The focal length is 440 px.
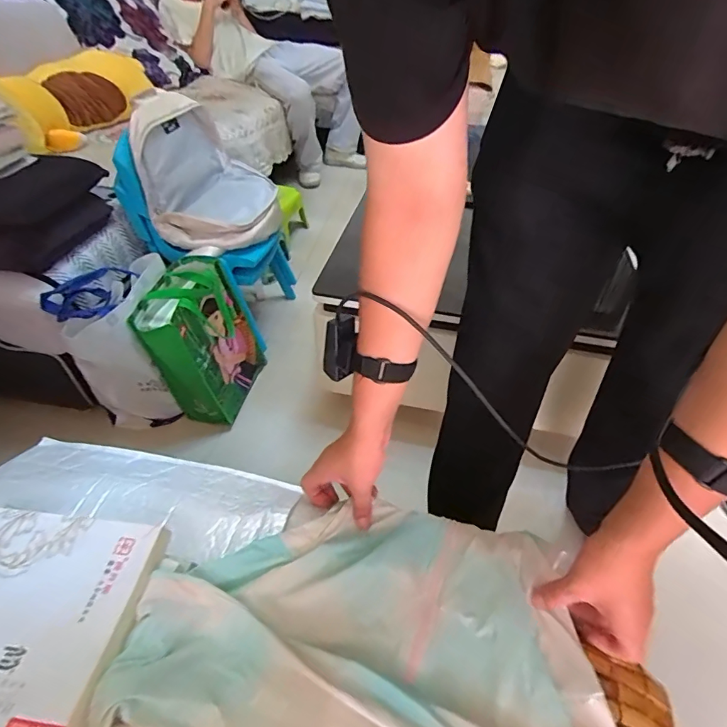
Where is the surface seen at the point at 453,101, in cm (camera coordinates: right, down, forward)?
(6.4, -18.7, 31.6)

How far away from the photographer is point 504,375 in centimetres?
61.1

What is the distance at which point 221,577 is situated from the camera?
43.9 centimetres

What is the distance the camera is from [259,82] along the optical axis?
80.28 inches

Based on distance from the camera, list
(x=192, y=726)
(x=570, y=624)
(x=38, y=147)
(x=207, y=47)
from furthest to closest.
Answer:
(x=207, y=47), (x=38, y=147), (x=570, y=624), (x=192, y=726)

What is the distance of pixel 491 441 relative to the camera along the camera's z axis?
76.4 cm

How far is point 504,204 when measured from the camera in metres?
0.468

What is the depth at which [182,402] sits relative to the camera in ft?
3.633

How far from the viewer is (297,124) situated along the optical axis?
2.048 metres

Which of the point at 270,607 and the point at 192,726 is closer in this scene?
the point at 192,726

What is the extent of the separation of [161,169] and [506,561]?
110.5cm

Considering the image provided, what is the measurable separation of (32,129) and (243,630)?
4.525 feet

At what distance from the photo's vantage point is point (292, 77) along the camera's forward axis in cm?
204.9

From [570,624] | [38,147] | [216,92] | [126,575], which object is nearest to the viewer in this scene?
[126,575]

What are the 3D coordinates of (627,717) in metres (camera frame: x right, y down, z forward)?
(0.233, 0.312, 0.391)

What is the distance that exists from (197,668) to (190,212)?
1.039 metres

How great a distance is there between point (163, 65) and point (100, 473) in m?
1.913

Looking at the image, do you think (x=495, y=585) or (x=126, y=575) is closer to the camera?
(x=126, y=575)

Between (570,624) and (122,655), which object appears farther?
(570,624)

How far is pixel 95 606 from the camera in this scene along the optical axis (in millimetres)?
378

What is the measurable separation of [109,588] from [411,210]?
421 millimetres

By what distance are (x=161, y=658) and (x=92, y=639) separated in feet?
0.189

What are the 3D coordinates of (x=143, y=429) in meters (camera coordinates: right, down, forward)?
(-0.577, 0.172, 1.162)
